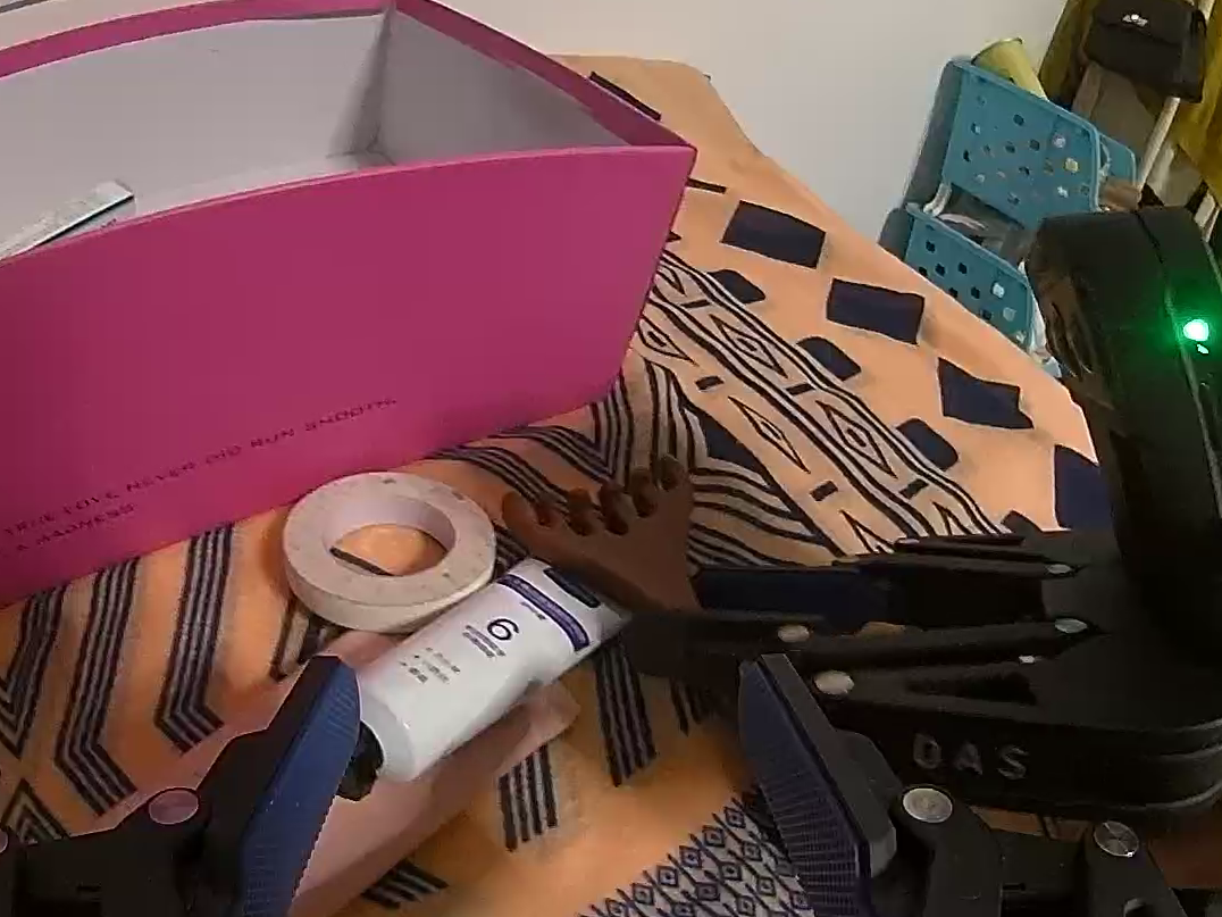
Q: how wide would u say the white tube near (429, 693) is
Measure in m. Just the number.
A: 0.026
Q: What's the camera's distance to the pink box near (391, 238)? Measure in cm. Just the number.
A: 16.0
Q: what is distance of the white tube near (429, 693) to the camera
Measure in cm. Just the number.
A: 13.5
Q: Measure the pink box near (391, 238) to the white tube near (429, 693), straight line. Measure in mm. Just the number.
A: 106
